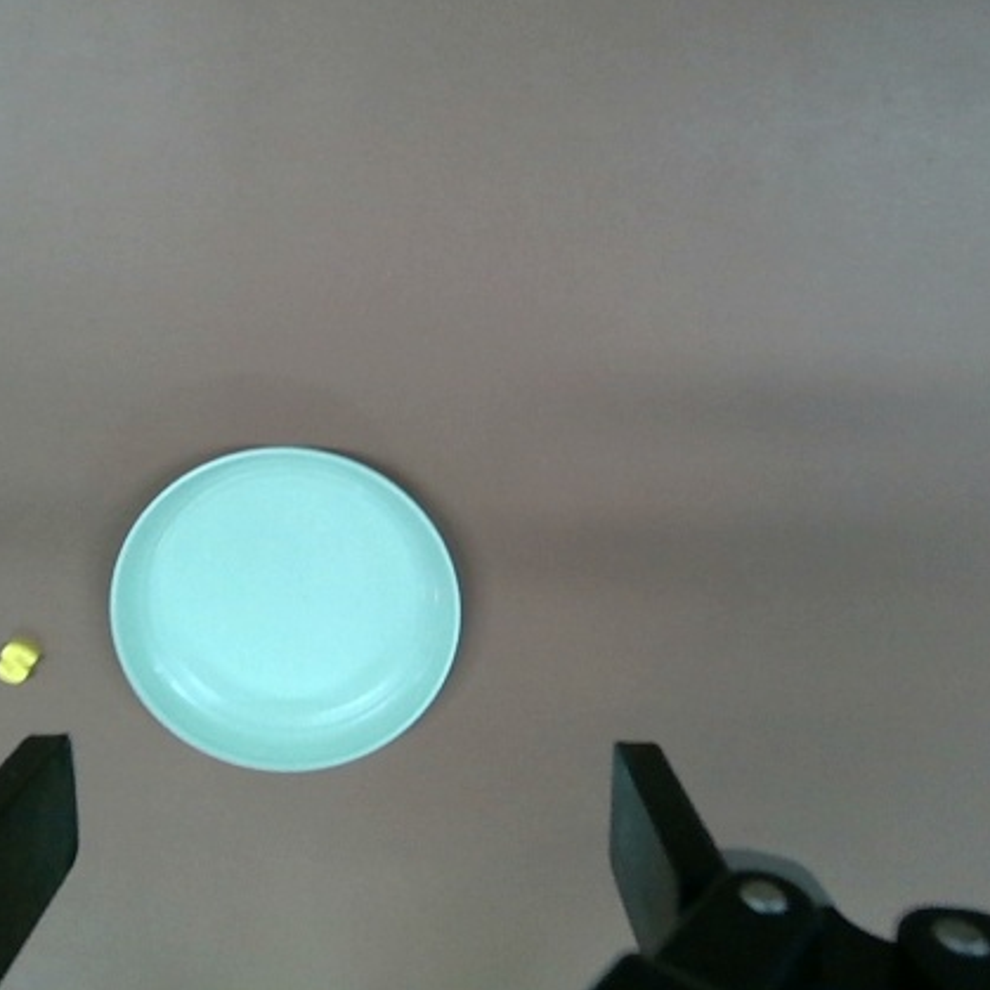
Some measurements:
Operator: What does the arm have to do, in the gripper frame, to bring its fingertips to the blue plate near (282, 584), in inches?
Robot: left: 2.4 / down: 2.9 / forward: 14.4
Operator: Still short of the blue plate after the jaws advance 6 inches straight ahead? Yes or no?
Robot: yes
